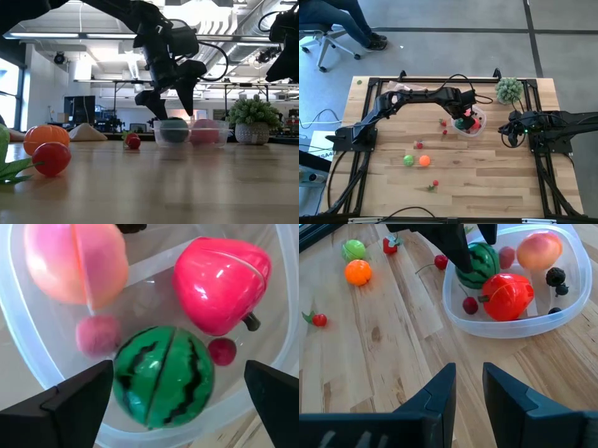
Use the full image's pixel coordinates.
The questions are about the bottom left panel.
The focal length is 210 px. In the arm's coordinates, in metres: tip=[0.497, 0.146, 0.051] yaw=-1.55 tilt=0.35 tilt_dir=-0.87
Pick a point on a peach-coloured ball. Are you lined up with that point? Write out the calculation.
Peach-coloured ball: at (74, 256)
Spot straight below the gripper: (184, 371)
Error right in the image ≈ -0.052 m
Error up in the image ≈ 0.057 m
Image right, in the arm's axes = (cos(yaw), sin(yaw)) = (cos(-1.55), sin(-1.55)) = (0.021, -1.000)
Image up, in the arm's axes = (-sin(yaw), cos(yaw)) = (1.000, 0.021)
Move = error right · image right + error up · image up = -0.052 · (0.021, -1.000) + 0.057 · (1.000, 0.021) = (0.056, 0.053) m
Goal = tip + move = (0.497, 0.146) + (0.056, 0.053) = (0.553, 0.199) m
Length of the move = √(0.056² + 0.053²) = 0.077 m
Lined up (within 0.02 m)? 0.077 ≥ 0.02, so no
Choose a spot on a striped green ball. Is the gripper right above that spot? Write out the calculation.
Striped green ball: at (163, 377)
Spot straight below the gripper: (184, 371)
Error right in the image ≈ -0.012 m
Error up in the image ≈ -0.001 m
Image right, in the arm's axes = (cos(yaw), sin(yaw)) = (cos(-1.55), sin(-1.55)) = (0.021, -1.000)
Image up, in the arm's axes = (-sin(yaw), cos(yaw)) = (1.000, 0.021)
Move = error right · image right + error up · image up = -0.012 · (0.021, -1.000) + (-0.001) · (1.000, 0.021) = (-0.001, 0.012) m
Goal = tip + move = (0.497, 0.146) + (-0.001, 0.012) = (0.496, 0.158) m
Length of the move = √((-0.001)² + 0.012²) = 0.012 m
Lined up (within 0.02 m)? 0.012 < 0.02, so yes
